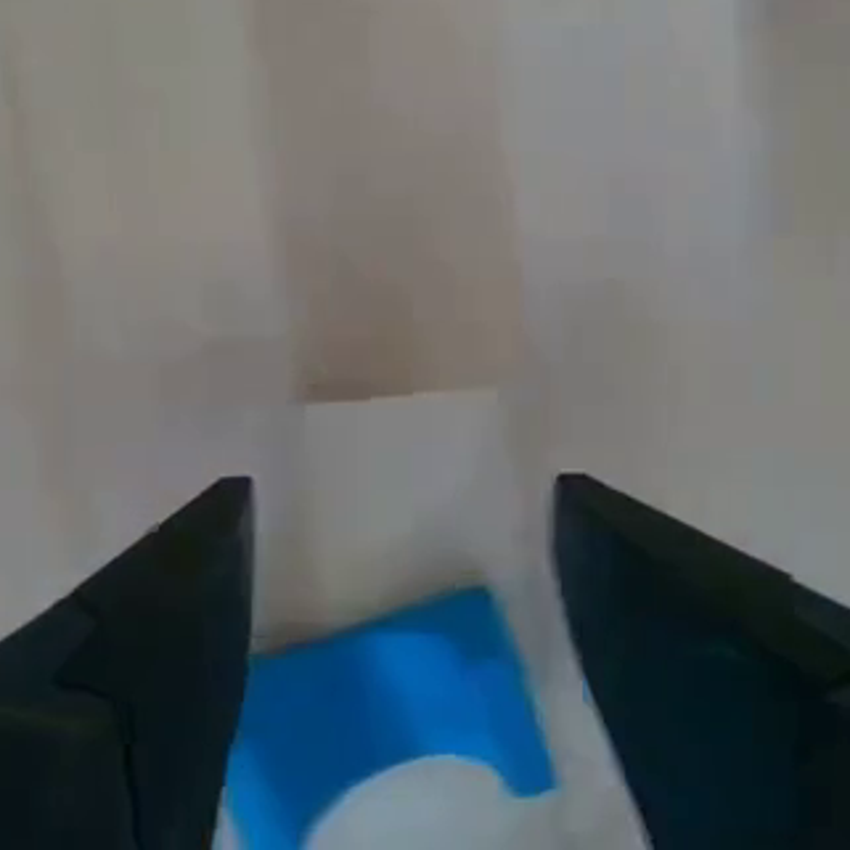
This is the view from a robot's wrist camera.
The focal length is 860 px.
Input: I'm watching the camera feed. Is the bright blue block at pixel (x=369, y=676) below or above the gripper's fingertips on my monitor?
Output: Below
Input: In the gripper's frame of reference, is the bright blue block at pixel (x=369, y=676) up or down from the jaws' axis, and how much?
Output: 70 mm down
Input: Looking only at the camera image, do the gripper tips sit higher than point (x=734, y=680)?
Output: Yes
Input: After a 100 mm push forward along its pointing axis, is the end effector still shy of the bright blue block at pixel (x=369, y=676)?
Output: No
